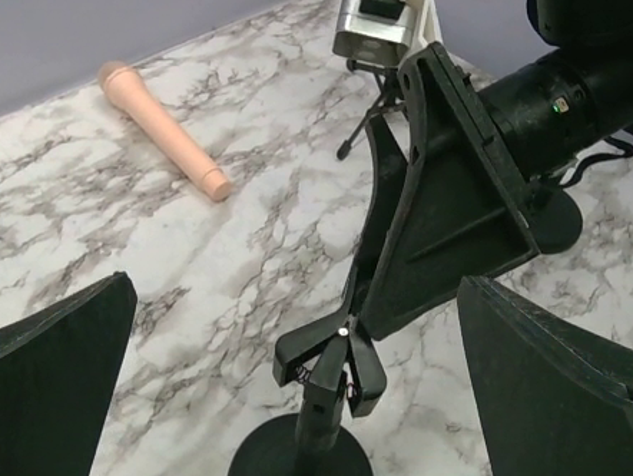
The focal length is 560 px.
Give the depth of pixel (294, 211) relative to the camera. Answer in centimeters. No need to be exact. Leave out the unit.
60
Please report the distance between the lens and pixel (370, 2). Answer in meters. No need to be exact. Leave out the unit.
0.28
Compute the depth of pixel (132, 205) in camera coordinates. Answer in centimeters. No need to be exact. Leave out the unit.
58
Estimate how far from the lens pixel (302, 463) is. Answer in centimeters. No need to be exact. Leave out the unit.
36
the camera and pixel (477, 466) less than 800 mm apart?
yes
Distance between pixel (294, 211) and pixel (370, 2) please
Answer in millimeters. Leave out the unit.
333
